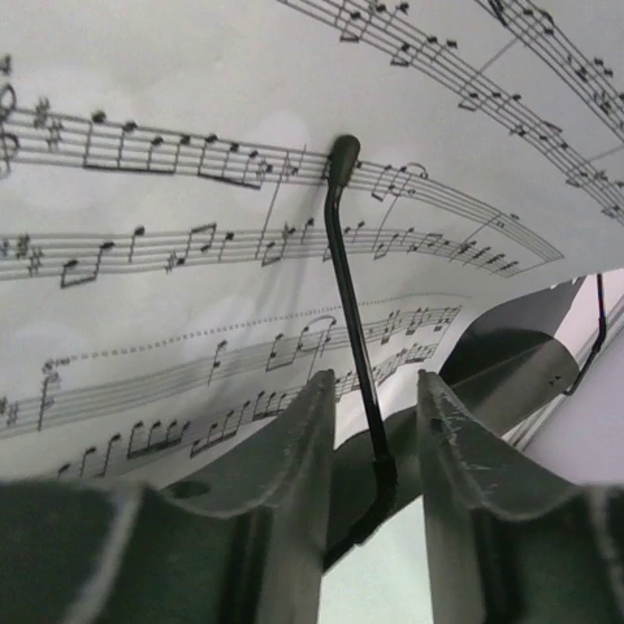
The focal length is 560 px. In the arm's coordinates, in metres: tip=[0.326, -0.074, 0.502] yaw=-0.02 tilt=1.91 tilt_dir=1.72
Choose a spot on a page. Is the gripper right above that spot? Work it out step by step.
Page: at (154, 130)
Going straight down, the gripper lands at: (380, 380)
Gap right in the image ≈ -0.059 m
Gap up in the image ≈ -0.040 m (measured in the arm's xy plane; from this camera angle, the point appears above the landing spot)
Image right, in the arm's axes = (cos(yaw), sin(yaw)) = (cos(-0.02), sin(-0.02)) = (1.000, -0.020)
Image up, in the arm's axes = (-sin(yaw), cos(yaw)) = (0.020, 1.000)
Move = gap right · image right + gap up · image up = -0.059 · (1.000, -0.020) + (-0.040) · (0.020, 1.000) = (-0.060, -0.039) m
Target = tip + move = (0.326, -0.074) + (-0.060, -0.039) = (0.266, -0.113) m
Distance to move = √((-0.060)² + (-0.039)²) = 0.072 m
Lined up (within 0.02 m)? 0.072 ≥ 0.02, so no
